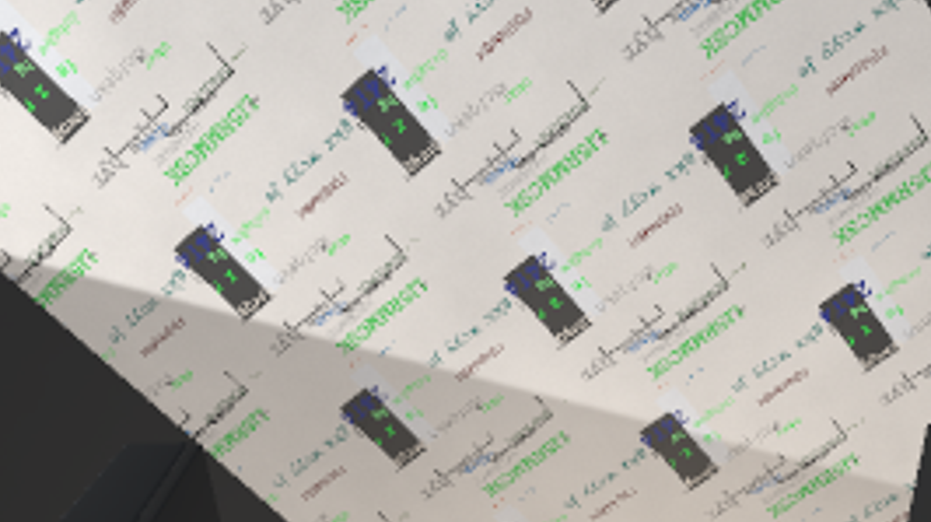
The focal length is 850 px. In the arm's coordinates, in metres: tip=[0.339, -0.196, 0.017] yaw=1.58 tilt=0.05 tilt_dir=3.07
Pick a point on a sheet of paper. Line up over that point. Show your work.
Sheet of paper: pixel (495, 162)
Spot straight below the gripper: (550, 290)
Gap right in the image ≈ -0.013 m
Gap up in the image ≈ 0.033 m
Image right, in the arm's axes = (cos(yaw), sin(yaw)) = (cos(1.58), sin(1.58)) = (-0.009, 1.000)
Image up, in the arm's axes = (-sin(yaw), cos(yaw)) = (-1.000, -0.009)
Move = gap right × image right + gap up × image up = -0.013 × (-0.009, 1.000) + 0.033 × (-1.000, -0.009) = (-0.033, -0.013) m
New position = tip + move = (0.339, -0.196) + (-0.033, -0.013) = (0.306, -0.209) m
Length of the move = √((-0.033)² + (-0.013)²) = 0.035 m
Lined up to begin with (within 0.02 m)? 0.035 ≥ 0.02, so no
